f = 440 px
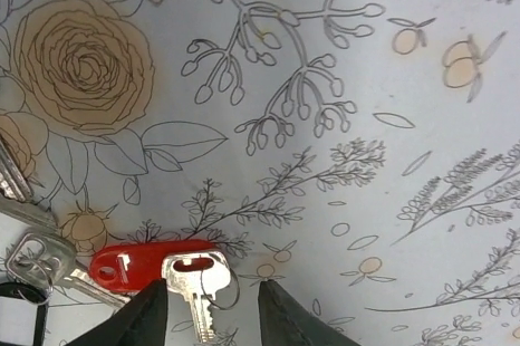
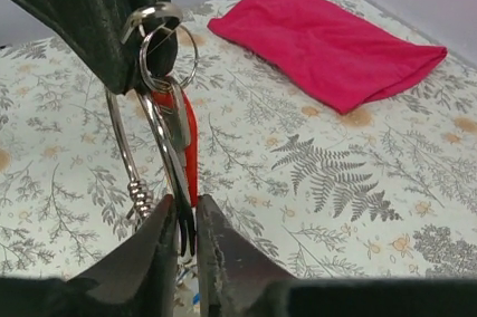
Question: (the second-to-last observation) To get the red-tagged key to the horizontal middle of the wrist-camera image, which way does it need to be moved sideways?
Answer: Right

